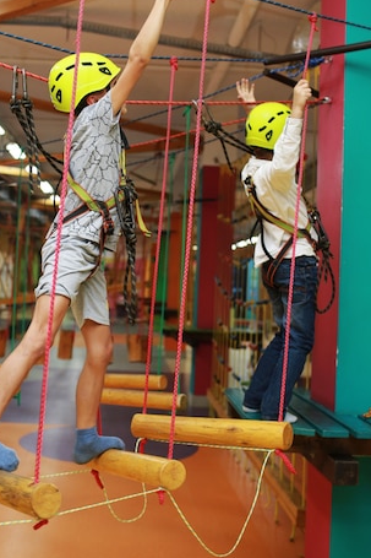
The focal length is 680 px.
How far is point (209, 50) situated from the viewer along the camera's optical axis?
5.26 meters

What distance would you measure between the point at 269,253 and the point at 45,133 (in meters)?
6.61

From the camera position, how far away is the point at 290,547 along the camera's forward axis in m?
3.59

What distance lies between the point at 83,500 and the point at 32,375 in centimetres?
502

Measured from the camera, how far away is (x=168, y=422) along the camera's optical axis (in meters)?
2.22

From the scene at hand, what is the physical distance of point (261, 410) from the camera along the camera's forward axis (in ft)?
8.21

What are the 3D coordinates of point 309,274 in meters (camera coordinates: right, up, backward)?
(0.46, 0.02, -2.51)

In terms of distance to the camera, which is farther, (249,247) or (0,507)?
(249,247)

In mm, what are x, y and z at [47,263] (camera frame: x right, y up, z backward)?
(-422, 49, -2044)

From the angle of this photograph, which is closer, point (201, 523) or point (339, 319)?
point (339, 319)

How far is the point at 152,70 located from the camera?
245 inches

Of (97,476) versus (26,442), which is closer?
(97,476)

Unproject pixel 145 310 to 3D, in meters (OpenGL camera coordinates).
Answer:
(-0.58, -0.45, -9.69)

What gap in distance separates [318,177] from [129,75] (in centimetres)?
131

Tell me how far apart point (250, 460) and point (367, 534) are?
7.91 ft

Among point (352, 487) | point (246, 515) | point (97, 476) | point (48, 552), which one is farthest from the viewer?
point (246, 515)

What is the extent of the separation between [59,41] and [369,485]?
4.40 meters

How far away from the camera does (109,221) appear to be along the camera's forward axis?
2067mm

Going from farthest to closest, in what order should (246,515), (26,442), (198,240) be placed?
(198,240) → (26,442) → (246,515)

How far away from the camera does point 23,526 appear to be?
141 inches

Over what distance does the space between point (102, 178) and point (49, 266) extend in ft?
1.05

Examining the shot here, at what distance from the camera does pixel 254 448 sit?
208 centimetres

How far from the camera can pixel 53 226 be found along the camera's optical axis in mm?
2143
